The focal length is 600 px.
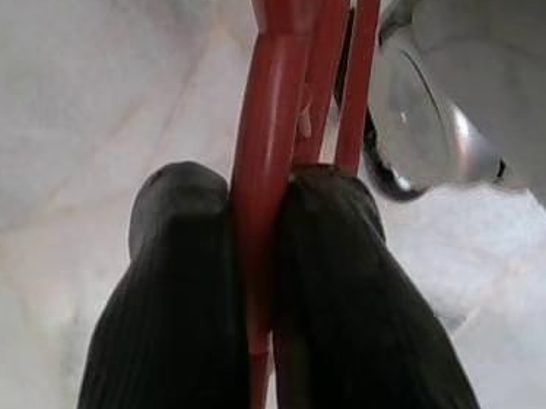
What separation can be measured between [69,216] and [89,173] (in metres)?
0.058

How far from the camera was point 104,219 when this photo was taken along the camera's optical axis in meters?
0.645

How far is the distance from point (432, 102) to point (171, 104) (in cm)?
38.4

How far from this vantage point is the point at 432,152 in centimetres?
29.0

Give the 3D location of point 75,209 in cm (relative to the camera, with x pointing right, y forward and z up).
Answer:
(-21.7, 64.4, -0.7)

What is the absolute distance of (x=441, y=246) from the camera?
2.047 feet

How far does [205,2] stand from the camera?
0.575m

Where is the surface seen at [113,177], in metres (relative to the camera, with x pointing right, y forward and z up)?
(-0.171, 0.630, 0.028)

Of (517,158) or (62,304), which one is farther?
(62,304)

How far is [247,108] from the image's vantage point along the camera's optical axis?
0.079 metres

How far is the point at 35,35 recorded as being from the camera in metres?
0.596

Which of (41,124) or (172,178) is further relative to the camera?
(41,124)

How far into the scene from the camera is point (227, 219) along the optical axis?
75 millimetres

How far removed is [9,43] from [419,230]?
18.49 inches

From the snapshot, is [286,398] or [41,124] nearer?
[286,398]

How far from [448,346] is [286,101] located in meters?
0.035

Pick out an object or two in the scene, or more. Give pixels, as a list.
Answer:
- thin red plastic hanger [276, 79]

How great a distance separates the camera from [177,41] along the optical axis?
58.7cm
